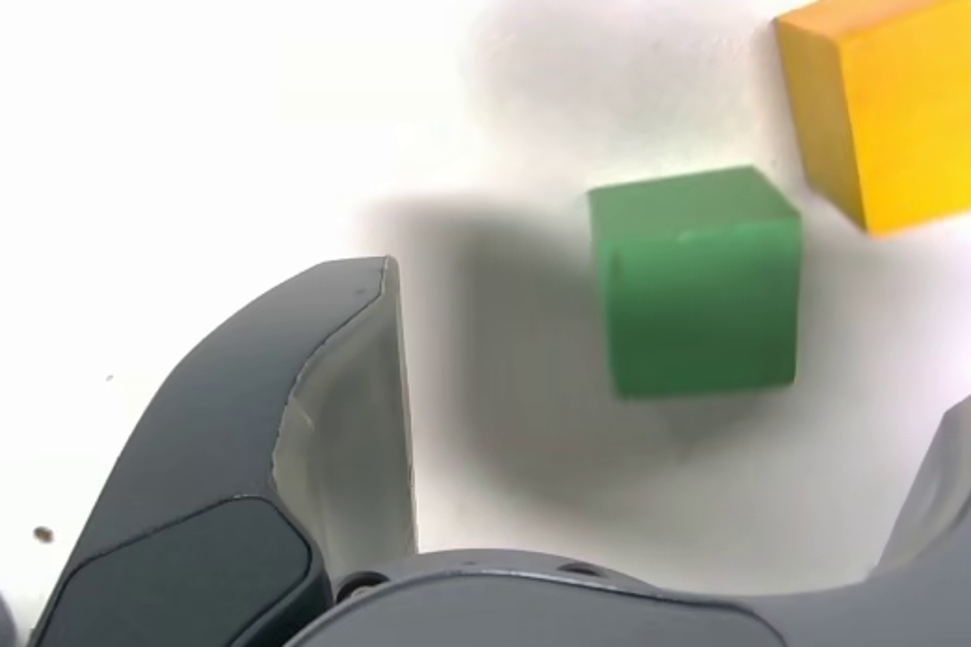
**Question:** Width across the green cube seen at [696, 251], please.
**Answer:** 3.9 cm.

